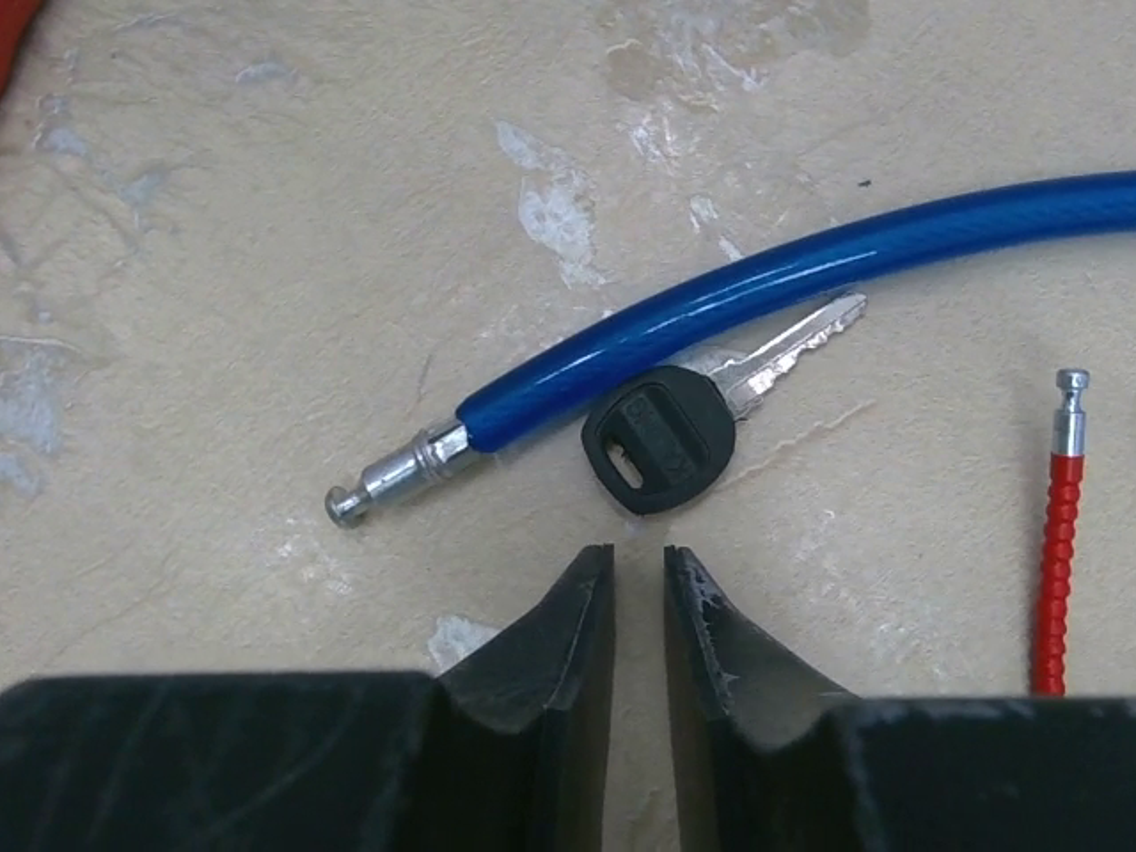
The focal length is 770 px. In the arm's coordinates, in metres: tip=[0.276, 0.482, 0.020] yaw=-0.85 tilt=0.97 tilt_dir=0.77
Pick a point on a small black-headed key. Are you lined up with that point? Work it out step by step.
Small black-headed key: pixel (659, 426)
Spot straight below the gripper: (641, 572)
Error right in the picture ≈ 0.004 m
Error up in the picture ≈ 0.027 m
Picture right, in the arm's axes = (cos(yaw), sin(yaw)) = (cos(-0.85), sin(-0.85)) = (0.660, -0.751)
Picture up, in the arm's axes = (-sin(yaw), cos(yaw)) = (0.751, 0.660)
Move = error right · picture right + error up · picture up = 0.004 · (0.660, -0.751) + 0.027 · (0.751, 0.660) = (0.023, 0.015) m
New position = tip + move = (0.276, 0.482) + (0.023, 0.015) = (0.299, 0.497) m
Distance to move = √(0.023² + 0.015²) = 0.027 m
Lined up (within 0.02 m)? 0.027 ≥ 0.02, so no
